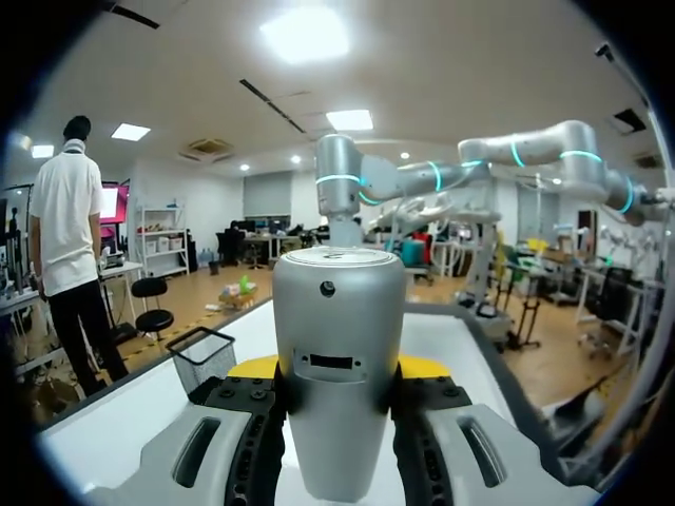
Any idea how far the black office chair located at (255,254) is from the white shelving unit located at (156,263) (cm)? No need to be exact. approximately 249 centimetres
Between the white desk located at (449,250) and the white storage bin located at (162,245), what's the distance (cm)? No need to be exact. approximately 620 centimetres
